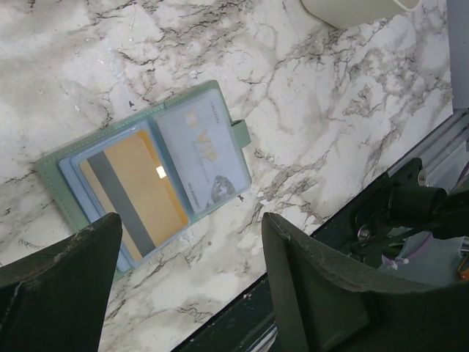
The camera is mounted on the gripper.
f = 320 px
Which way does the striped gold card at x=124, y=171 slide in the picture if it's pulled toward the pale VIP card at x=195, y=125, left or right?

right

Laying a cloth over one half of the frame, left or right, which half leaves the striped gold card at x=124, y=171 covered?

left

